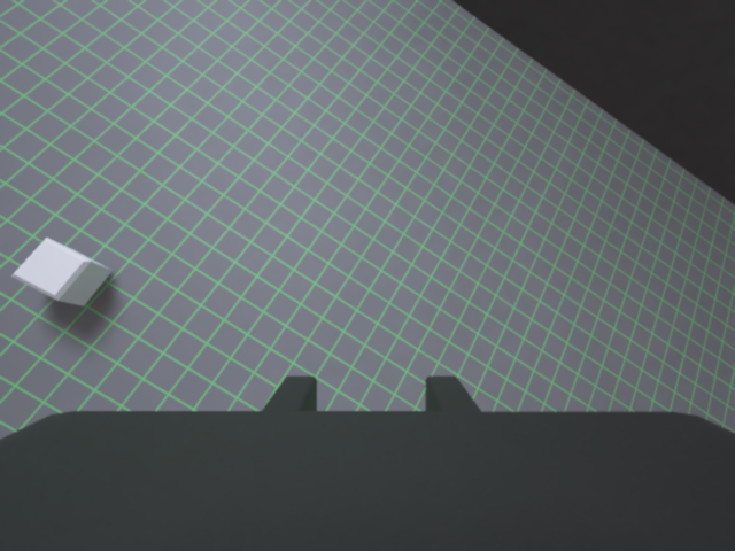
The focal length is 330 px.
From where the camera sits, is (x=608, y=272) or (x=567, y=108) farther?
(x=567, y=108)

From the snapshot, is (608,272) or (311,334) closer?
(311,334)

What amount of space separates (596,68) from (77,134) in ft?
1.783

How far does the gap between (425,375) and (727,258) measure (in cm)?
23.0

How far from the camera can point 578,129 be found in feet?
0.711

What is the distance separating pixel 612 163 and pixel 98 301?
11.75 inches

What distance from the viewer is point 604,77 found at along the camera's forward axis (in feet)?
1.389

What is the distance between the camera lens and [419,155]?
0.186m

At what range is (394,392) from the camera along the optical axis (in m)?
0.154

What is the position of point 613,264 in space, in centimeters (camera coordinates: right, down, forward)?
(14.9, -0.7, 19.8)

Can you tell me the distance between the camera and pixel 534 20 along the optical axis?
1.350 ft

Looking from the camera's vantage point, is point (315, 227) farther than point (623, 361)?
No

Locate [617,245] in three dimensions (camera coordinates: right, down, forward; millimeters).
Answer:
(154, -19, 202)

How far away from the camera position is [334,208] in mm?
168

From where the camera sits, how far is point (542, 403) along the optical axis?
0.553ft

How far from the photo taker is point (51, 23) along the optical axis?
15.8 cm

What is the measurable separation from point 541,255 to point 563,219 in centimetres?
3.0

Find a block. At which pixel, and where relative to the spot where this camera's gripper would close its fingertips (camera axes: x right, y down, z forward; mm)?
(62, 273), offset (-114, -40, 16)
